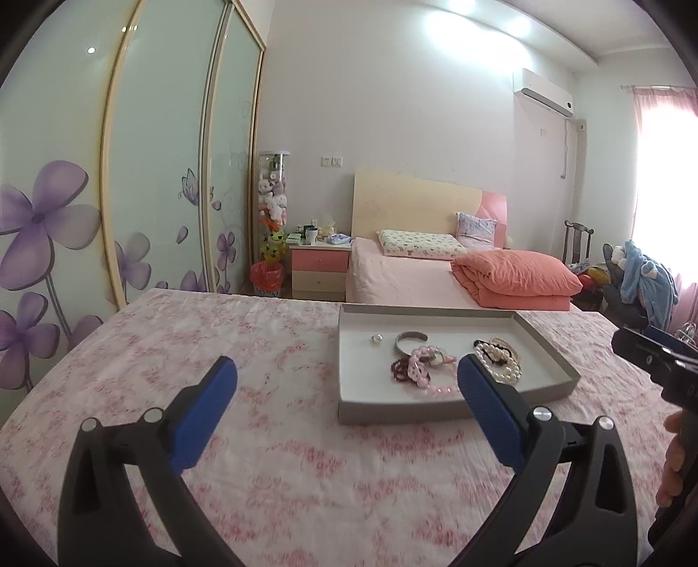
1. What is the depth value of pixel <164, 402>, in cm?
22.1 cm
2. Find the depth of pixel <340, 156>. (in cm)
205.2 cm
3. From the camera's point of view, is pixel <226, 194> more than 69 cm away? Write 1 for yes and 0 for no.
1
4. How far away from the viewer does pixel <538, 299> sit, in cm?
114.8 cm
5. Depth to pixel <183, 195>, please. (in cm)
111.1 cm
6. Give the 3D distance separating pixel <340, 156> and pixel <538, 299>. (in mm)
1801 mm
